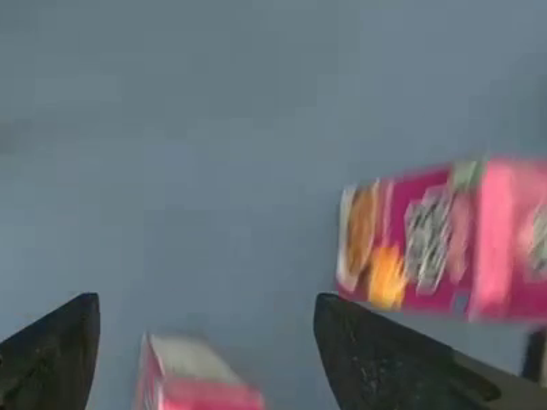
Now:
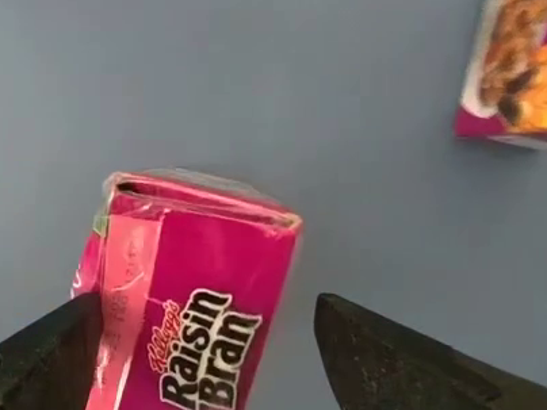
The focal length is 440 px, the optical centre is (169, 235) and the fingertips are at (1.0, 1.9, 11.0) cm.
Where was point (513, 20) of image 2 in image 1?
[355, 235]
